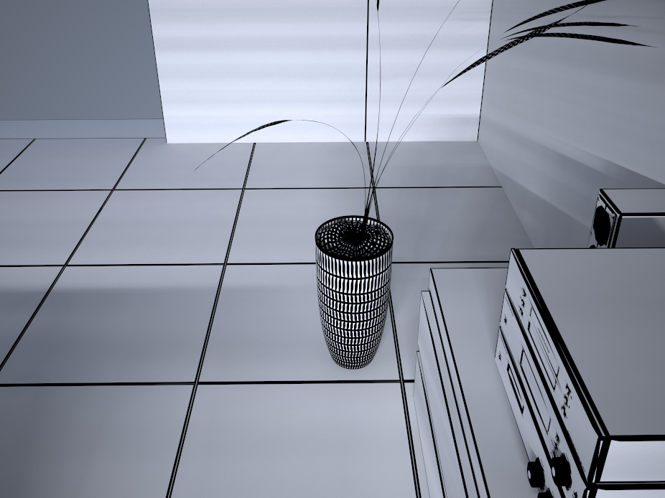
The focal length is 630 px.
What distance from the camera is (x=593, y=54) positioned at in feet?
6.11

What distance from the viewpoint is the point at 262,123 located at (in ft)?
10.8

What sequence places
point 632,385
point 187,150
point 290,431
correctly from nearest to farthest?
point 632,385 → point 290,431 → point 187,150

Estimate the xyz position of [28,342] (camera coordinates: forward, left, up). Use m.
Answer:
(2.06, 0.97, -0.29)

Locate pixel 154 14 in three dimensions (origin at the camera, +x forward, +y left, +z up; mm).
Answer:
(2971, 867, 1138)

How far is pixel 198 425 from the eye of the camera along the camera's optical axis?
5.86 feet

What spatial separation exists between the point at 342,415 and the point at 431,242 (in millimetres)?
944

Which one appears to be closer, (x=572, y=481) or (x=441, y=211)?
(x=572, y=481)

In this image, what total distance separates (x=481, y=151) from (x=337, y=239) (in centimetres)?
173

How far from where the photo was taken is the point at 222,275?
236 centimetres

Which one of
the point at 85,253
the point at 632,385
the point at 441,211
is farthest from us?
the point at 441,211

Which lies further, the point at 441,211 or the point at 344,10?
the point at 344,10

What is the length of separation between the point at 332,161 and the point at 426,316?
1.75m

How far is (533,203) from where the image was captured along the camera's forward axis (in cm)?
248

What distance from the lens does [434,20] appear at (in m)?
3.00

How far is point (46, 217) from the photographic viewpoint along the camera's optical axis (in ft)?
8.90

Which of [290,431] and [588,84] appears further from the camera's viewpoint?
[588,84]

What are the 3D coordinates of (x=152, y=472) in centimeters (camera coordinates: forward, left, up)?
(166, 45, -56)

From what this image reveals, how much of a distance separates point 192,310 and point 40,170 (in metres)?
1.44

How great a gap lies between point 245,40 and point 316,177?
30.6 inches

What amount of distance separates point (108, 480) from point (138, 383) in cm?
32

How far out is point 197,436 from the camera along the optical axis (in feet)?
5.76

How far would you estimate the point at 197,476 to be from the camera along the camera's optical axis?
1.65 metres
